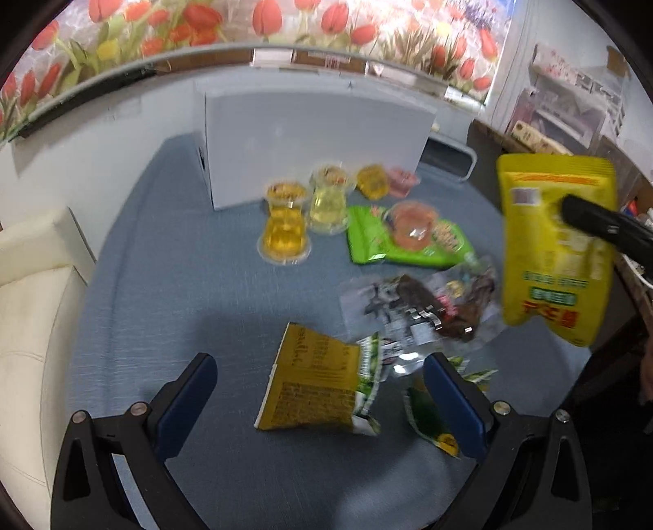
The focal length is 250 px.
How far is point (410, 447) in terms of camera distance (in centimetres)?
12.3

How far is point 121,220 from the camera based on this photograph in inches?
7.99

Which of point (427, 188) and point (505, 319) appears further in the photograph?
point (427, 188)

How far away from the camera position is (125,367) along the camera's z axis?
0.399 ft

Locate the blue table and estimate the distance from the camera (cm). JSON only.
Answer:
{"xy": [183, 285], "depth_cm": 17.0}

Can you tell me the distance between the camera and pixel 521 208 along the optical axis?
120mm

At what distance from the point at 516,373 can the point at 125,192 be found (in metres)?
0.808

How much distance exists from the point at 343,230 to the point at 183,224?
0.156m

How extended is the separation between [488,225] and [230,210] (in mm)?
351

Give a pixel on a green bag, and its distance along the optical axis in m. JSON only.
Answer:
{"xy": [368, 239], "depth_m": 0.217}

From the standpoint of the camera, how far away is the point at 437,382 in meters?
0.092

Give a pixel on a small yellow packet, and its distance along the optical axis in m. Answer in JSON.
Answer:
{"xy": [312, 391], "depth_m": 0.124}

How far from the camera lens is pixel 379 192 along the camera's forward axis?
280mm

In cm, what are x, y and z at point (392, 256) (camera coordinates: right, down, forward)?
(6.0, -2.2, 20.9)

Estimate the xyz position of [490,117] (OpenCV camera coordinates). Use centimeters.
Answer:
(57.7, -56.4, 57.2)

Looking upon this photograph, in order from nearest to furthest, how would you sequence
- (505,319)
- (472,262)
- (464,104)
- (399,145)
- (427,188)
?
(505,319) < (472,262) < (399,145) < (427,188) < (464,104)

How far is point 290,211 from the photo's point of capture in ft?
0.650

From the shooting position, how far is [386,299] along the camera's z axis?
17.6 cm

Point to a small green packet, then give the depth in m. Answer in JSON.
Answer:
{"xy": [428, 415], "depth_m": 0.116}

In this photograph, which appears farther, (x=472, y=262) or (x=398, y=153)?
(x=398, y=153)

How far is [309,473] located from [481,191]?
1.103 meters
